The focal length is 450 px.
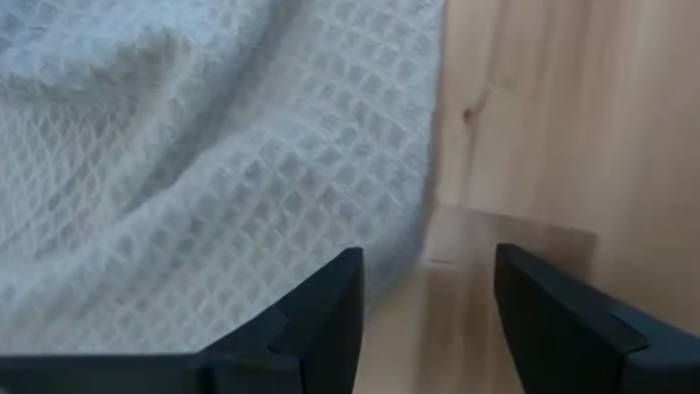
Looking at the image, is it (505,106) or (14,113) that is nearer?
(505,106)

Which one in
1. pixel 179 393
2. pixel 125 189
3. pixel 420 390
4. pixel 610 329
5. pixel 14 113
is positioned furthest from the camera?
pixel 14 113

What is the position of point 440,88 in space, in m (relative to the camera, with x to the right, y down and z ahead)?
(0.023, -0.028, 0.113)

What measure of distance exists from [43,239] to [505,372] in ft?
0.495

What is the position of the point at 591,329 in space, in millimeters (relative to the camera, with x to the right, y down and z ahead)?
(35, 19, 62)

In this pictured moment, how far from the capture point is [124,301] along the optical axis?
0.464 feet

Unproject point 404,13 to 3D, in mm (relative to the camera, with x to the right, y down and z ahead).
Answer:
(14, -49, 117)

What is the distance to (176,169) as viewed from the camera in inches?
5.55

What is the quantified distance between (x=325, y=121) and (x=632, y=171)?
0.076 m

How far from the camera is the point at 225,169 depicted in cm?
12.9

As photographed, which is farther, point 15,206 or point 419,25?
point 15,206

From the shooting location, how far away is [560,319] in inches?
2.78

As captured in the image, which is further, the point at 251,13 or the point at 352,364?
the point at 251,13

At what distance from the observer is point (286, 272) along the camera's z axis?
124 mm

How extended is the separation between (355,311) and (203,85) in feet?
0.268

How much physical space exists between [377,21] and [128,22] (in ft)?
0.263

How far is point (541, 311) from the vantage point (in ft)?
0.255

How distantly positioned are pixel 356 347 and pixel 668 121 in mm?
83

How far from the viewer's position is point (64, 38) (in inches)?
5.96

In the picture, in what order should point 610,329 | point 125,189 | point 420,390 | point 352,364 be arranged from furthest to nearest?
point 125,189
point 420,390
point 352,364
point 610,329

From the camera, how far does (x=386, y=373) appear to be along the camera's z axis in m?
0.114

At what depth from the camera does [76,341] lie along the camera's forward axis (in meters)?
0.146

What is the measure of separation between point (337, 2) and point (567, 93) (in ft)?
0.218
